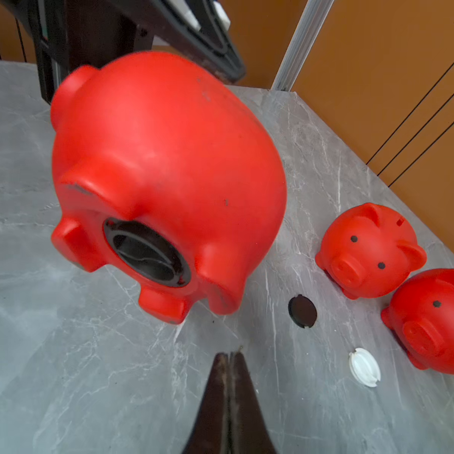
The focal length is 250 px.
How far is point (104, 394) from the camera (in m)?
0.20
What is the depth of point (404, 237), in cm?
28.2
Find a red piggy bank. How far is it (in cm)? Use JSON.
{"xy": [168, 175], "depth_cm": 8.5}
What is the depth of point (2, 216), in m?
0.25
